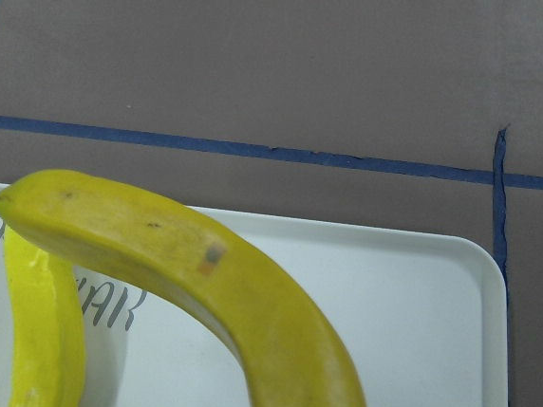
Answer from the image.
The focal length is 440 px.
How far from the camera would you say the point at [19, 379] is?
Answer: Roughly 9.8 in
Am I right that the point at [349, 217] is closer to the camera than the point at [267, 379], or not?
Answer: No
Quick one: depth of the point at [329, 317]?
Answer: Roughly 11.4 in
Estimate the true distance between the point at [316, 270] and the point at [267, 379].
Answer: Roughly 6.7 in
